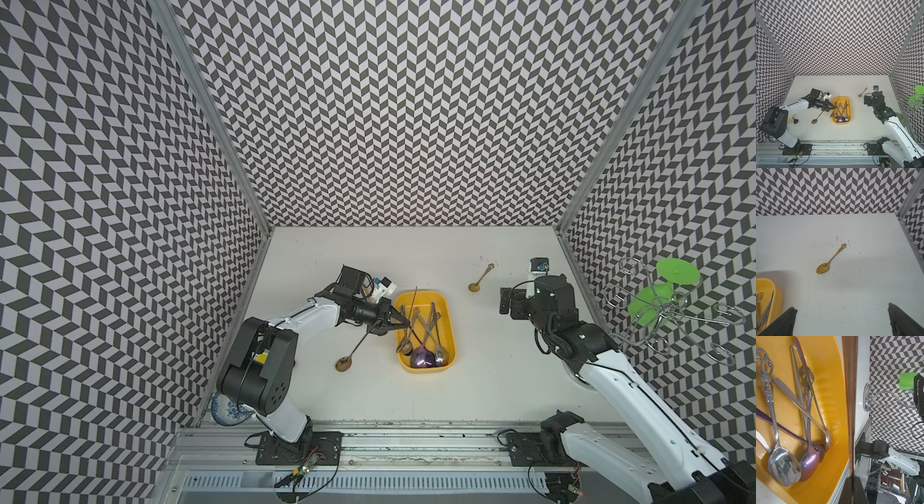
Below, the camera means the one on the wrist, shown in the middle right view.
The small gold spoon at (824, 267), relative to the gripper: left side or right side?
Left.
